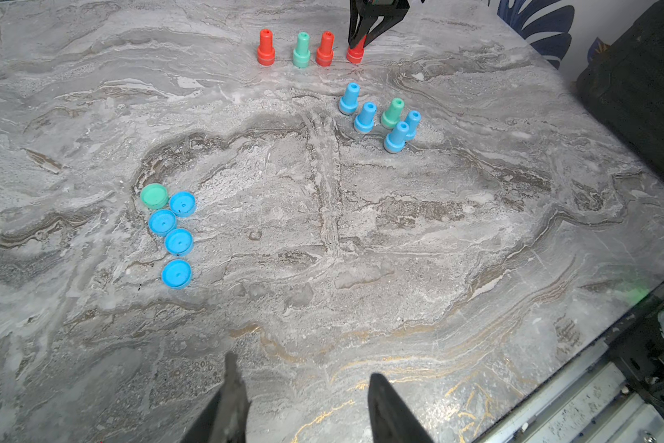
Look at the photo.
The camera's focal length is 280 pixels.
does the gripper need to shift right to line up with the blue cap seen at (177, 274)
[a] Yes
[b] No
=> b
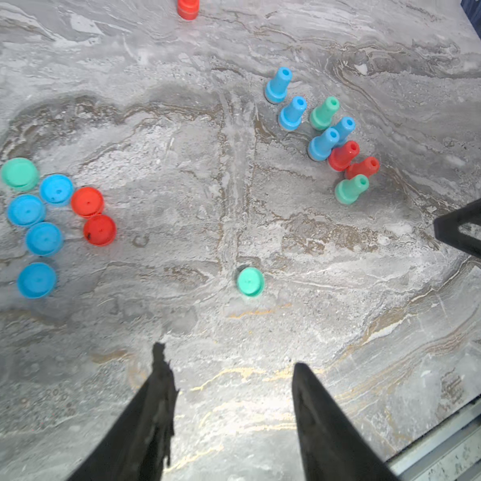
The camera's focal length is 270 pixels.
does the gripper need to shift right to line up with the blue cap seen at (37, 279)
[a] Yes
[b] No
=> b
